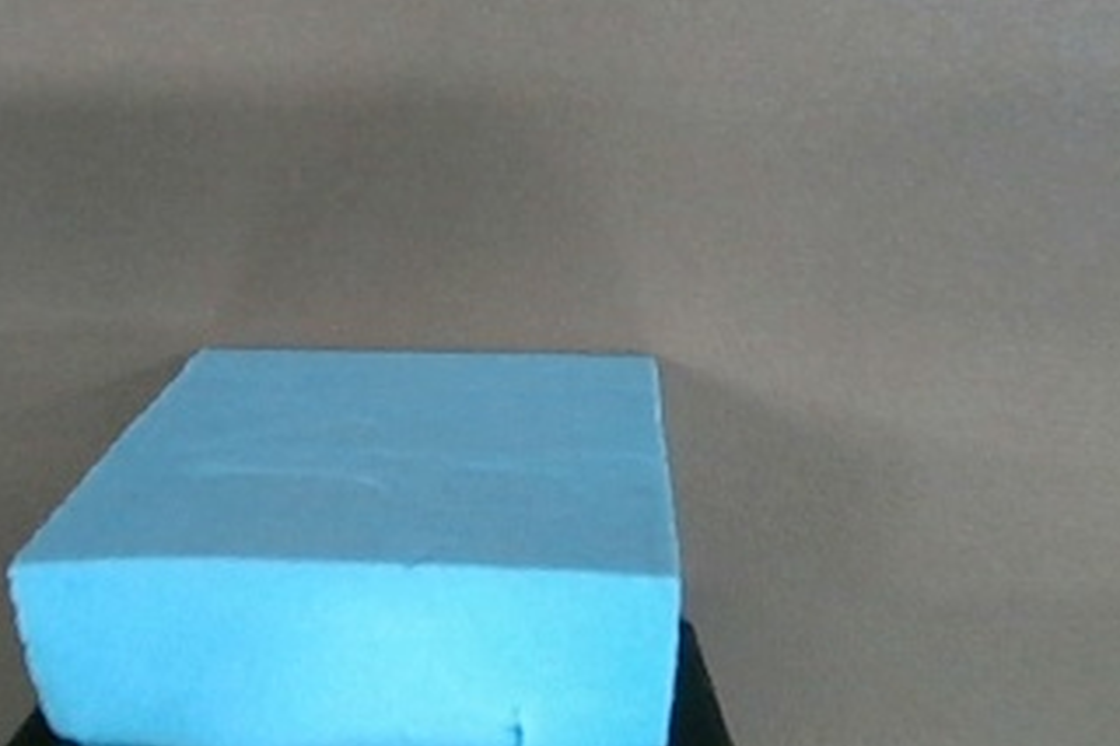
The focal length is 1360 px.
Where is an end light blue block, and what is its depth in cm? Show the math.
Pixel: (348, 621)
Endpoints: (37, 689), (671, 683)
Apparent size = √((671 - 37)² + (689 - 683)²) = 634 px
Actual size ≈ 5.8 cm
Depth = focal length · actual size / apparent size = 1360 · 5.8 / 634 = 12.4 cm
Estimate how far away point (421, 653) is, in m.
0.120
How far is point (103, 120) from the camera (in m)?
0.176
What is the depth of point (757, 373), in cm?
17.4
